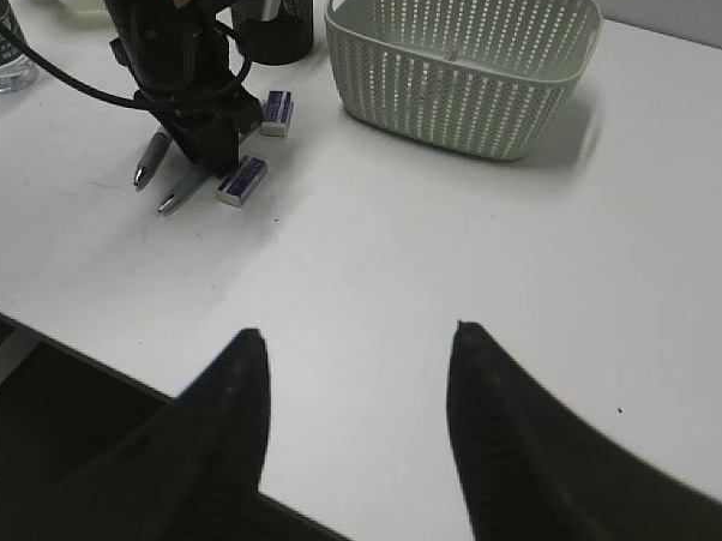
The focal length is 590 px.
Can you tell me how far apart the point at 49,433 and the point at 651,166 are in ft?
3.616

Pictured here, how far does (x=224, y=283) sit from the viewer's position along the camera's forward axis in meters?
0.408

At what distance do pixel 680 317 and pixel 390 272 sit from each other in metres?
0.198

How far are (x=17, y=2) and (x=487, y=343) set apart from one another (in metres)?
0.682

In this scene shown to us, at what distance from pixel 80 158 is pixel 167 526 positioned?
476 millimetres

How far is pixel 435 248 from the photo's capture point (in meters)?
0.429

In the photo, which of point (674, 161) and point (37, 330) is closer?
point (37, 330)

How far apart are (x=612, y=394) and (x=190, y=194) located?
328 millimetres

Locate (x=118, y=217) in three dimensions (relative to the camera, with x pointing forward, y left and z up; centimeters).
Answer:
(44.1, 18.0, 3.9)

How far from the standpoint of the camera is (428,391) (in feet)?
1.196

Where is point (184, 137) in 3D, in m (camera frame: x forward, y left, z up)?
(0.424, 0.127, 0.096)

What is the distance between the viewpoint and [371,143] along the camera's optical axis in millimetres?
494

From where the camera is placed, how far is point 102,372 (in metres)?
0.390

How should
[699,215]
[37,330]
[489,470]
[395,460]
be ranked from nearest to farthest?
[489,470], [395,460], [37,330], [699,215]

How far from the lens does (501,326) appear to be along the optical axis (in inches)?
15.43

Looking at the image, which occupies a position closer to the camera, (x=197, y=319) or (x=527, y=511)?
(x=527, y=511)

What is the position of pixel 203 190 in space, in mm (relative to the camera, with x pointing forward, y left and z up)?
(459, 123, 63)

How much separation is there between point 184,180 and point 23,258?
12.2cm

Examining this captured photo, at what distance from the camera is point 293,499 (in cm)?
32.8

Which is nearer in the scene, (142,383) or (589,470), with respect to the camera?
(589,470)

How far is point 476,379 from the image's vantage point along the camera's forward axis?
9.9 cm

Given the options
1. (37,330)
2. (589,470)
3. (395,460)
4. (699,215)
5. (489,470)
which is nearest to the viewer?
(589,470)

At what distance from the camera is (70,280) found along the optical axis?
0.408 meters
